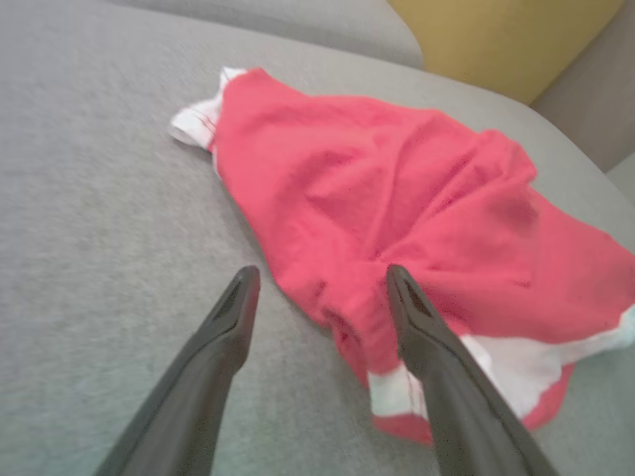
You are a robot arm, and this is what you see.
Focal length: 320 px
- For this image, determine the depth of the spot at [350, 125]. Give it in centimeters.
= 17.9
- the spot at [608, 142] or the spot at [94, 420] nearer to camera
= spot at [94, 420]
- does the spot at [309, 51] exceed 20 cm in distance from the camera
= Yes
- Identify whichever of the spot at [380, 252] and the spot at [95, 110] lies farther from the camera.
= spot at [95, 110]
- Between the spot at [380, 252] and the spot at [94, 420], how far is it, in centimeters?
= 12.4
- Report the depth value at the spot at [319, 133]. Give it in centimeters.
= 16.7
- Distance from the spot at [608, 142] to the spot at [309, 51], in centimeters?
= 82.4
